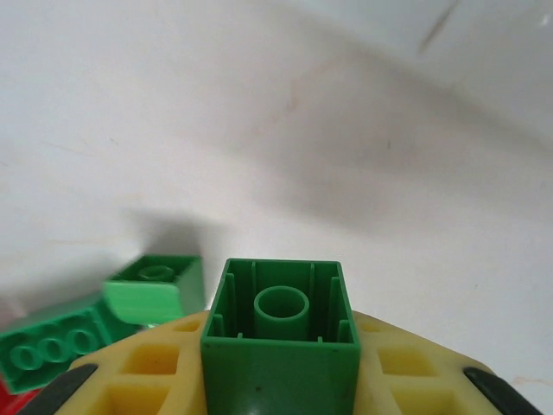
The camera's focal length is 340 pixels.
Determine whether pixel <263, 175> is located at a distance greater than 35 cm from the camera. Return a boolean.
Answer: false
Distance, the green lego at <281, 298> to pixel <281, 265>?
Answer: about 1 cm
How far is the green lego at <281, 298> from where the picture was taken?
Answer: about 9 cm
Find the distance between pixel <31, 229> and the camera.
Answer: about 17 cm
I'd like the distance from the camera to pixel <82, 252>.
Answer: about 17 cm
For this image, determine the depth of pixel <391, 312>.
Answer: about 16 cm
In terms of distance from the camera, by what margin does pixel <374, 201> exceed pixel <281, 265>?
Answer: about 5 cm
